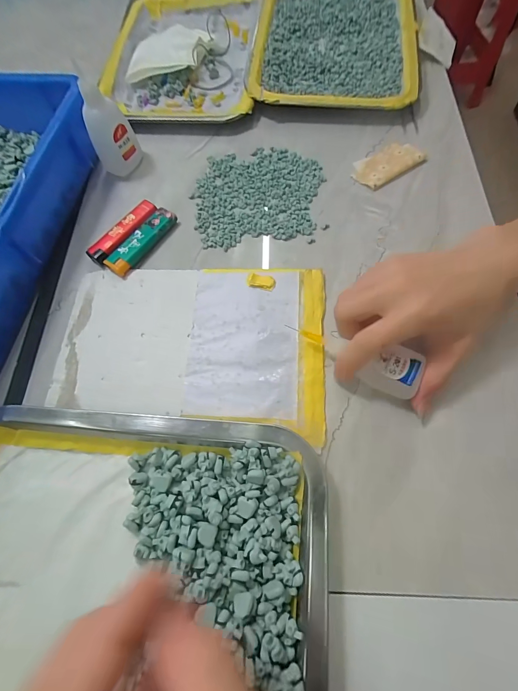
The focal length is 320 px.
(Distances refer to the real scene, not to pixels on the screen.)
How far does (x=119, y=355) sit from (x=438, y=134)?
400 millimetres

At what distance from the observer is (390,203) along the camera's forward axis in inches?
12.39

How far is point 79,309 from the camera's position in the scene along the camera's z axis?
28.4 cm

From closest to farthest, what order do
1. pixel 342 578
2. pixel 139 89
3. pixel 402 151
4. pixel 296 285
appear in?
1. pixel 342 578
2. pixel 296 285
3. pixel 402 151
4. pixel 139 89

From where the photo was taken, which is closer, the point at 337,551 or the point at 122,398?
the point at 337,551

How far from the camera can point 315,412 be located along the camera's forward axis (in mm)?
237

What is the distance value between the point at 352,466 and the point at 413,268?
0.473 feet

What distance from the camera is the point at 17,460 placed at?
0.240 m

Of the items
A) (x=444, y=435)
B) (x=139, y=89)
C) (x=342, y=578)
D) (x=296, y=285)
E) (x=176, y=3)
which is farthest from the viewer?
(x=176, y=3)

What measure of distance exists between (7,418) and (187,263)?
186mm

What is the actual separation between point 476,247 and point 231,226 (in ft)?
0.668

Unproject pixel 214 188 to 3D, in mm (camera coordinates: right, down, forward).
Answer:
(-45, -161, 330)

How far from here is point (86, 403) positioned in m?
0.253

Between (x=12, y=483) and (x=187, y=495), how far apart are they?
0.136m

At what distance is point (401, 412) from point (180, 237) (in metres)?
0.248

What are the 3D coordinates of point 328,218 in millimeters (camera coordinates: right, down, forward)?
(67, -122, 309)

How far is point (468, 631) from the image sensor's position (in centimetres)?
23.6

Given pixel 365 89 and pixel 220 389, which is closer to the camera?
pixel 220 389

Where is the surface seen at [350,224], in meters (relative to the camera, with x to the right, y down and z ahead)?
(0.087, -0.115, 0.306)

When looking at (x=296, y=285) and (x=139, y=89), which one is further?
(x=139, y=89)

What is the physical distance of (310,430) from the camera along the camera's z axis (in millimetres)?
233

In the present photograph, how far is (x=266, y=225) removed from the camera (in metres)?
0.308

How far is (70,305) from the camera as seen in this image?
0.287 metres
